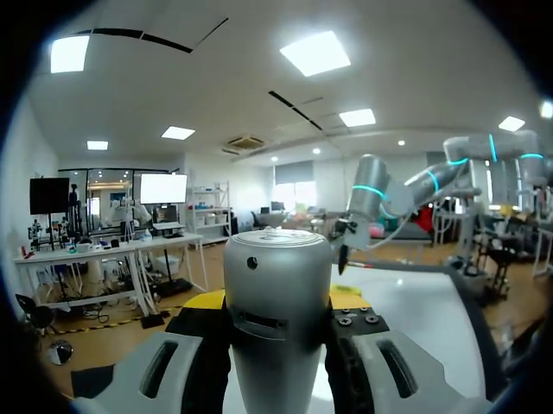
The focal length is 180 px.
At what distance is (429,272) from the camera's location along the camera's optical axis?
0.551m

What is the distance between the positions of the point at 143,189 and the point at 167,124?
5.979 ft

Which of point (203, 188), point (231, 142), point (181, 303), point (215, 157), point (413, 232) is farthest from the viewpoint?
point (215, 157)

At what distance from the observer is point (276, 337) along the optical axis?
65mm

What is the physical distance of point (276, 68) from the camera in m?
1.650

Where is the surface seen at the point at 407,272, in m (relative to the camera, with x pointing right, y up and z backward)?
(0.531, -0.250, -0.606)

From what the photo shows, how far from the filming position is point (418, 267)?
633 millimetres

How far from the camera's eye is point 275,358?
0.065 meters

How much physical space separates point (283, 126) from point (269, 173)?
10.918 ft

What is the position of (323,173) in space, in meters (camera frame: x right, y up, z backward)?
(1.335, 1.241, -5.524)

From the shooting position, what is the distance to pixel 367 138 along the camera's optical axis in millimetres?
3615

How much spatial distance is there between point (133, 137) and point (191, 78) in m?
2.363

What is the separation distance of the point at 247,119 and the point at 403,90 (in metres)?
2.695

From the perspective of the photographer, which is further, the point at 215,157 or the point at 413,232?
the point at 215,157

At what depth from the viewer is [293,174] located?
6.019 m

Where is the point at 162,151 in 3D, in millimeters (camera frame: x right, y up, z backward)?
(-3190, 1685, -4006)

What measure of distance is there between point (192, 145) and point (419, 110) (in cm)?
500.4

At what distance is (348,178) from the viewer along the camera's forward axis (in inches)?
201.85

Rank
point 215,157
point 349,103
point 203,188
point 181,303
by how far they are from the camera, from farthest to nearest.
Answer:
1. point 215,157
2. point 203,188
3. point 349,103
4. point 181,303

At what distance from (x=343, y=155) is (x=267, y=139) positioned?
2.433 m

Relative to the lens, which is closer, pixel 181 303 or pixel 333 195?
pixel 181 303

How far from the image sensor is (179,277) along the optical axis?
2.480 metres

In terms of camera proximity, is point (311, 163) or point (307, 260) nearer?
point (307, 260)
